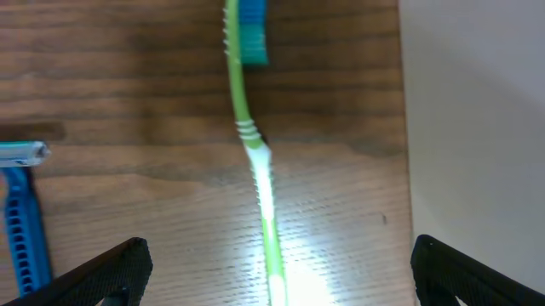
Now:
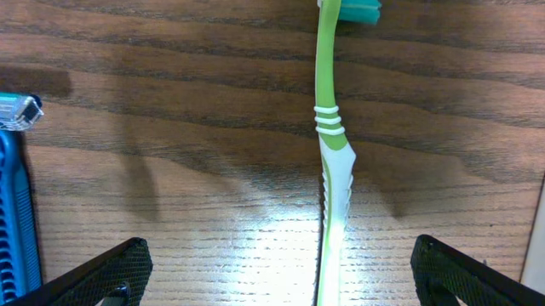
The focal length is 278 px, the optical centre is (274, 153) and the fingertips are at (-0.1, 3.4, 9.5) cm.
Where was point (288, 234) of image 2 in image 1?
[237, 217]
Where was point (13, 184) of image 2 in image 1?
[27, 209]
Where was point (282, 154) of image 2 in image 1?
[222, 158]
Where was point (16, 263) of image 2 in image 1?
[33, 269]
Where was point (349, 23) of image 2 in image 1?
[251, 65]
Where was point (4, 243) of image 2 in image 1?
[24, 254]
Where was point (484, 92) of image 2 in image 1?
[352, 97]
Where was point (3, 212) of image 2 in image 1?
[22, 229]
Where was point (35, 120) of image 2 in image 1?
[44, 157]
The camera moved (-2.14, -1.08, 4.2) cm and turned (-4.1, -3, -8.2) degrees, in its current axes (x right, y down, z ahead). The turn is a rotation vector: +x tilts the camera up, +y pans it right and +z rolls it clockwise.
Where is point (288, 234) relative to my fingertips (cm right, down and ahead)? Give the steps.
Match in image 1: (237, 217)
Lens distortion: small
Without the rotation = (237, 217) rotated by (4.1, 3, 8.2) degrees = (245, 191)
Shift in x = 245 - 288 = -43 px
Pixels from centre = 245 - 274 = -29 px
Depth = (focal length × move right - pixels from centre × move ahead) / shift = (278 × (-2.14) - (-29) × 4.2) / (-43) = (-594.92 - (-121.8)) / (-43) = -473.12 / (-43) = 11.0 cm
Right of the camera = (x - centre x) × depth / focal length = (288 - 274) × 11.0 / 278 = 0.6 cm
Down from the camera = (y - centre y) × depth / focal length = (234 - 153) × 11.0 / 278 = 3.2 cm
From the fingertips = (right, down, depth) - fingertips = (0.6, 3.2, 11.0) - (-0.1, 3.4, 9.5) = (0.7, -0.2, 1.5) cm
Between the fingers? maybe
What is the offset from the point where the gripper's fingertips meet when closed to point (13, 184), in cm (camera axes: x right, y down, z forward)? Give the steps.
Match in image 1: (27, 209)
Lens distortion: small
Without the rotation = (27, 209) rotated by (4.1, 3, 8.2) degrees = (50, 154)
Shift in x = 50 - 13 = 37 px
Pixels from centre = 50 - 274 = -224 px
Depth = (focal length × move right - pixels from centre × move ahead) / shift = (278 × (-2.14) - (-224) × 4.2) / 37 = (-594.92 - (-940.8)) / 37 = 345.88 / 37 = 9.3 cm
Right of the camera = (x - centre x) × depth / focal length = (13 - 274) × 9.3 / 278 = -8.7 cm
Down from the camera = (y - centre y) × depth / focal length = (184 - 153) × 9.3 / 278 = 1.0 cm
From the fingertips = (right, down, depth) - fingertips = (-8.7, 1.0, 9.3) - (-0.1, 3.4, 9.5) = (-8.6, -2.4, -0.2) cm
Between the fingers? no
